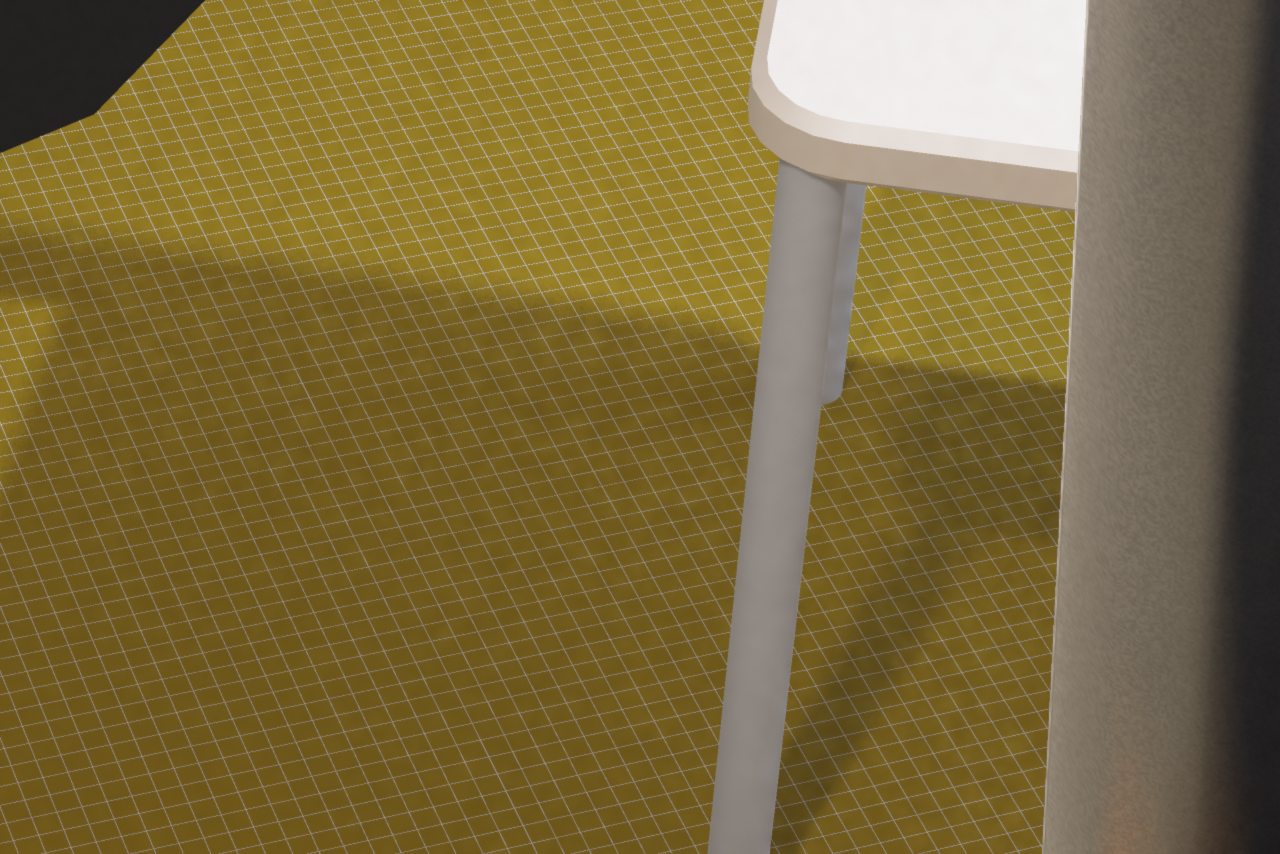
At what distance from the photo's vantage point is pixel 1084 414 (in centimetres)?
67.5

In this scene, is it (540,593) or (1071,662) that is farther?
(540,593)

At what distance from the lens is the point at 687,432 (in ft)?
8.160

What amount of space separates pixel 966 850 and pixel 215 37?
726 mm

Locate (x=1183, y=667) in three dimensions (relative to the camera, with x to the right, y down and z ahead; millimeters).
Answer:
(76, 34, 680)

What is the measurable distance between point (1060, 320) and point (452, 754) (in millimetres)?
468

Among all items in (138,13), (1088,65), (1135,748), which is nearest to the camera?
(138,13)

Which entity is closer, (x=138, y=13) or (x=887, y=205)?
(x=138, y=13)

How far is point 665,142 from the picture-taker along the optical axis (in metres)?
2.675

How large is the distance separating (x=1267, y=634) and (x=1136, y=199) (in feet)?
0.228

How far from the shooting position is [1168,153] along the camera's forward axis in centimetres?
62.8

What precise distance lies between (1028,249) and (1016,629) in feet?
0.999

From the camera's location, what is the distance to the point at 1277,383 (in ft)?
2.101

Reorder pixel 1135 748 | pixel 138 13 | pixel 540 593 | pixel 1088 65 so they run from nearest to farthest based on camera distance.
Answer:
pixel 138 13
pixel 1088 65
pixel 1135 748
pixel 540 593

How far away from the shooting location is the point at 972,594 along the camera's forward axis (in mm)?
2407

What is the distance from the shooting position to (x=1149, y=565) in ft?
2.211

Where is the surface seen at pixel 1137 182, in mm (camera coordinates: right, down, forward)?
(65, -32, 636)

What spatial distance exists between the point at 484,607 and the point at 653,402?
182mm

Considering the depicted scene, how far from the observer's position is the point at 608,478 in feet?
8.057

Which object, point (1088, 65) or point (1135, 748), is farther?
point (1135, 748)

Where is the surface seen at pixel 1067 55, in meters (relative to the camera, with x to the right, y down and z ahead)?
(0.172, -0.150, 1.968)

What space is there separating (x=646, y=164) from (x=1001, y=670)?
16.85 inches

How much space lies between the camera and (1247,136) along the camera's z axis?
0.616 metres
